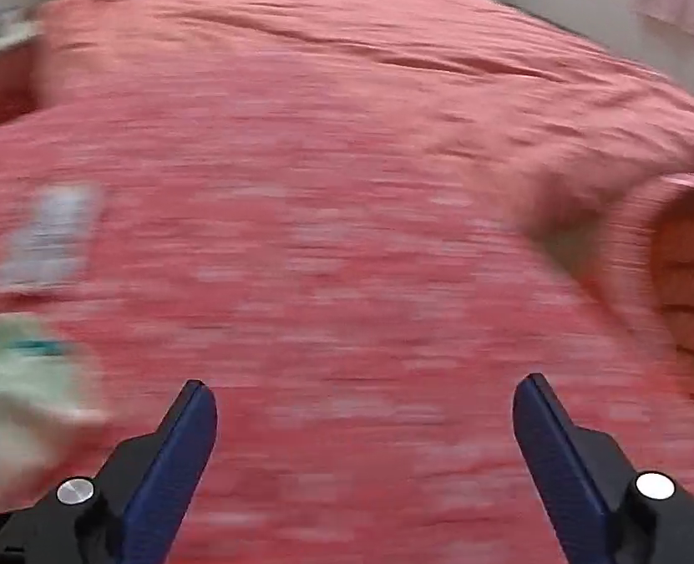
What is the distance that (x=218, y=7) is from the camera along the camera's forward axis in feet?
4.685

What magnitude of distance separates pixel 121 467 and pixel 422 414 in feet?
0.406

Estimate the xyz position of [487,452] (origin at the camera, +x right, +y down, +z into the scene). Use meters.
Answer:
(0.050, 0.061, 0.173)

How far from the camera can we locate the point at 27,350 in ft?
0.570

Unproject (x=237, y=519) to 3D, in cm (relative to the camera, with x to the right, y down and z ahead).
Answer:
(-3.7, 7.9, 15.6)

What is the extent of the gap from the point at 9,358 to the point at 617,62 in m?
1.407

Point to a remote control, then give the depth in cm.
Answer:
(48, 237), 23.9 cm

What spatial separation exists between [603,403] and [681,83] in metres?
2.602

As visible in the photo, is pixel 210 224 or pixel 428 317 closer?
pixel 428 317

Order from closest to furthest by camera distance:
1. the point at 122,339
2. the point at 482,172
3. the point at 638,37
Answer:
the point at 122,339 < the point at 482,172 < the point at 638,37

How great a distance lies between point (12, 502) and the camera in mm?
148

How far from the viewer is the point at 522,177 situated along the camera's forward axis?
724 mm

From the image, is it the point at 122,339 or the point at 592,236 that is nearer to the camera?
the point at 122,339

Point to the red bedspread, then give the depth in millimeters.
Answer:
[286, 229], 259 millimeters

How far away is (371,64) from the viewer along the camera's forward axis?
1063mm

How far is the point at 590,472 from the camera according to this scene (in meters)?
0.078

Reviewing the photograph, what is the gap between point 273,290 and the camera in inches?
9.04

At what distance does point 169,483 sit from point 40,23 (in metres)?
2.097

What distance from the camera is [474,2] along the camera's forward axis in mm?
1462
